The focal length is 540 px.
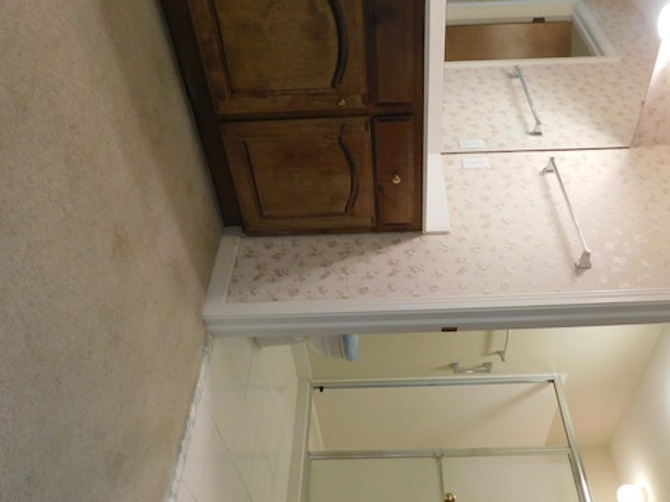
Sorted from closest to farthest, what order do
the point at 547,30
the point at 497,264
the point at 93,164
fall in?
the point at 93,164 < the point at 497,264 < the point at 547,30

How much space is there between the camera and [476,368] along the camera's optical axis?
3003 mm

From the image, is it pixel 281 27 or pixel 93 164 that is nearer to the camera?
pixel 93 164

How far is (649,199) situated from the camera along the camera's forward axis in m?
1.84

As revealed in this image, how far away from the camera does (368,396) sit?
10.1 ft

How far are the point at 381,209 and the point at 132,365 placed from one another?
90cm

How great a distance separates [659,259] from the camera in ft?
5.34

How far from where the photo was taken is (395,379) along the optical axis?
10.0 feet

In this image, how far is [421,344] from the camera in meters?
2.80

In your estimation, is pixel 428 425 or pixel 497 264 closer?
pixel 497 264

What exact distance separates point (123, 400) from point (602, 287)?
1.32m

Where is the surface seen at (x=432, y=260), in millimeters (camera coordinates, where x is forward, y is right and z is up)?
(1717, 315, -31)

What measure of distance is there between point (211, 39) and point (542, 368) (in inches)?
95.9

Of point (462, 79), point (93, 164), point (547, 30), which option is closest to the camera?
point (93, 164)

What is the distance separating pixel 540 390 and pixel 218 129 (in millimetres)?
2373

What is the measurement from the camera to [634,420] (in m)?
3.00

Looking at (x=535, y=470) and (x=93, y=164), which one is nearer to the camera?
(x=93, y=164)

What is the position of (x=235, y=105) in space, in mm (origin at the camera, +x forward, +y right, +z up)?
(1530, -274, 404)

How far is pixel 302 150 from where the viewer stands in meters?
1.61

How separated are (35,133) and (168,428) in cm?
77

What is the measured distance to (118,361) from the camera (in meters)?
1.13

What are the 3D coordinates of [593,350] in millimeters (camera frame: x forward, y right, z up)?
(2753, 1356, -520)

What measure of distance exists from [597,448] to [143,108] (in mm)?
3433
